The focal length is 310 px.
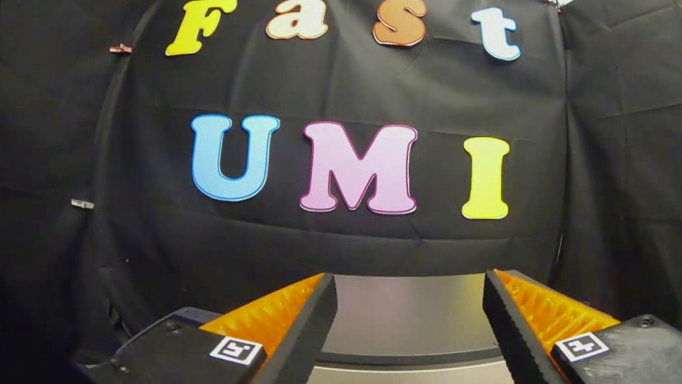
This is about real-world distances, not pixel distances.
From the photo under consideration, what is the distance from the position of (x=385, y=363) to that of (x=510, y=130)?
0.872 meters

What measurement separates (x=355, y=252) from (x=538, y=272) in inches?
23.42

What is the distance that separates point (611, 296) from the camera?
21.73 inches

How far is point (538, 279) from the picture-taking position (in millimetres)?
809

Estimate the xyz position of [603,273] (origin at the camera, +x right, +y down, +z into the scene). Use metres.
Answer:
(0.709, 0.310, 0.603)

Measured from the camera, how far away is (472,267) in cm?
84.3

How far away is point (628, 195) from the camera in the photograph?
0.546 metres

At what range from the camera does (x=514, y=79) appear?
85.3cm

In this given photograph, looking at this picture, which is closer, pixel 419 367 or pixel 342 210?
pixel 419 367

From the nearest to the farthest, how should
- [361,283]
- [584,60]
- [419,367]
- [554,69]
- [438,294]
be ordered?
[419,367], [438,294], [361,283], [584,60], [554,69]

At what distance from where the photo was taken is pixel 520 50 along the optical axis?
858 millimetres

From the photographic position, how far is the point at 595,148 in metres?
0.676

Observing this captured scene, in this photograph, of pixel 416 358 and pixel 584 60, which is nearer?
pixel 416 358

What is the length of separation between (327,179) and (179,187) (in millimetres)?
524

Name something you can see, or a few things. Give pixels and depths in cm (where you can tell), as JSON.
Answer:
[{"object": "washing machine", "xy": [404, 380]}, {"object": "booth wall", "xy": [647, 129], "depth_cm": 47.7}]

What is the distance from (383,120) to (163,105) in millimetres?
832

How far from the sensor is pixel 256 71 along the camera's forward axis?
95.4cm

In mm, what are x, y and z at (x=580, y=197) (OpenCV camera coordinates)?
(721, 46, 727)
